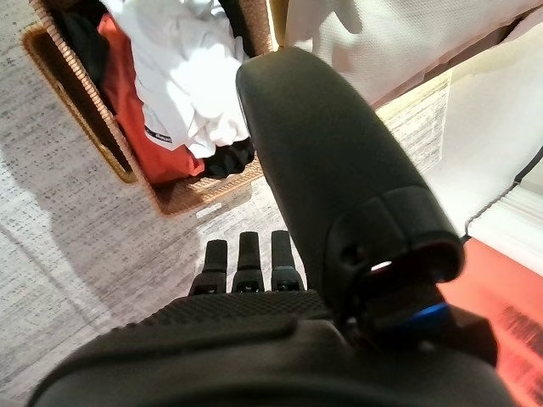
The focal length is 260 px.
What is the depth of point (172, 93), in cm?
43.5
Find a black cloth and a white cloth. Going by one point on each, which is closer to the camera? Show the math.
Black cloth: pixel (229, 160), depth ≈ 59.2 cm
White cloth: pixel (189, 57), depth ≈ 42.6 cm
Compare the depths: 42.6 < 59.2
Closer to the camera: white cloth
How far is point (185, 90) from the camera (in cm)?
44.2
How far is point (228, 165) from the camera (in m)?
0.596
